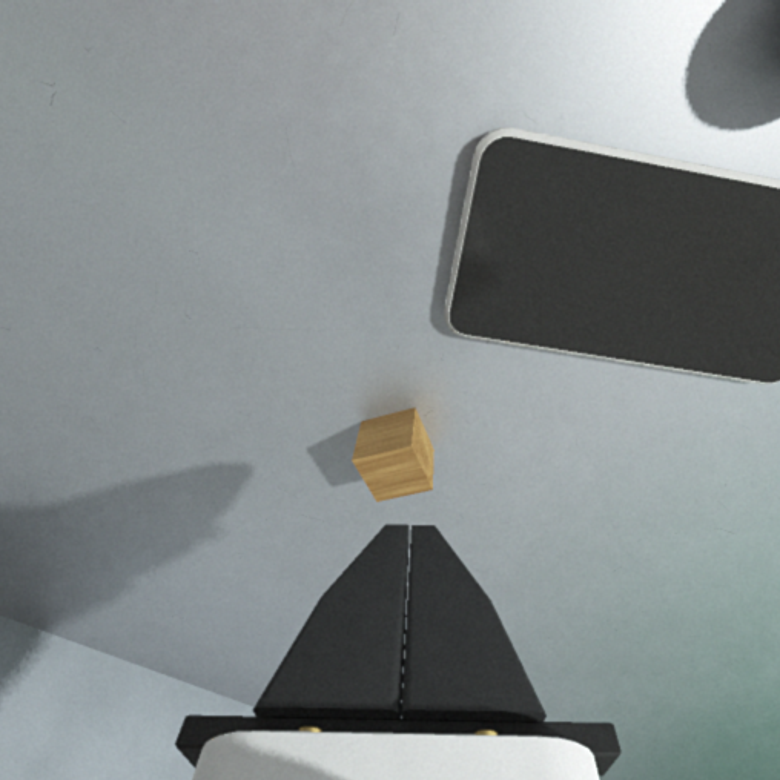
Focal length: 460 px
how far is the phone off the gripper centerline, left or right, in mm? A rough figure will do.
It comes to 87 millimeters to the right.

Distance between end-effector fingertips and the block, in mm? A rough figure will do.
About 67 millimeters straight-line.

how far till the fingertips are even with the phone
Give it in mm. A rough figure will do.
80 millimeters more.

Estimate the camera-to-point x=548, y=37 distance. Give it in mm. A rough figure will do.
Its depth is about 138 millimeters.

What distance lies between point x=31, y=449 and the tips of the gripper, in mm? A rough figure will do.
Estimated at 242 millimeters.

